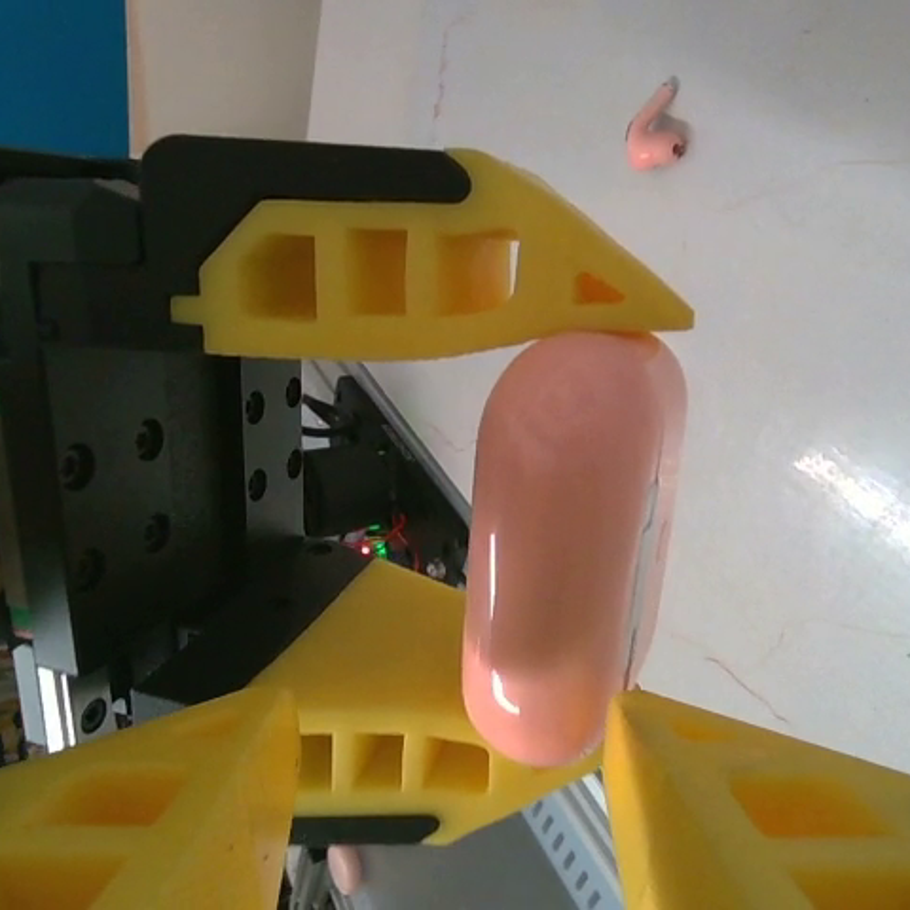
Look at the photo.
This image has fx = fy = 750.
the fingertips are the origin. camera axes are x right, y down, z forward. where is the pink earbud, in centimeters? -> (8.1, -15.2, 19.1)
